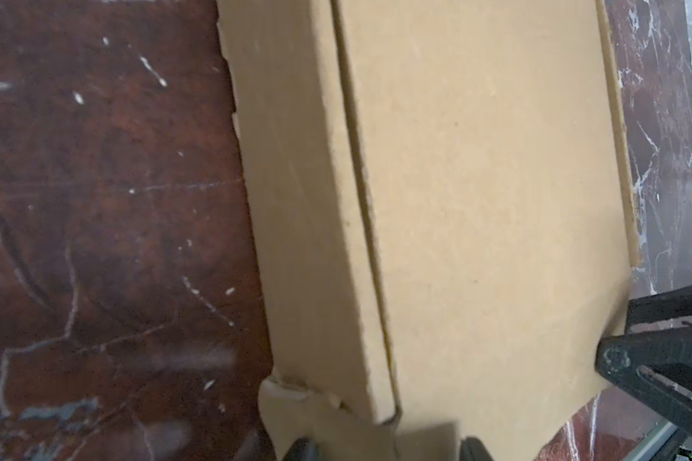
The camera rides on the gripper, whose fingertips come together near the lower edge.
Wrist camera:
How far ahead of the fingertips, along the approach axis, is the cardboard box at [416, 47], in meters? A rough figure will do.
0.04 meters
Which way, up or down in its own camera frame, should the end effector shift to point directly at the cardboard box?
up
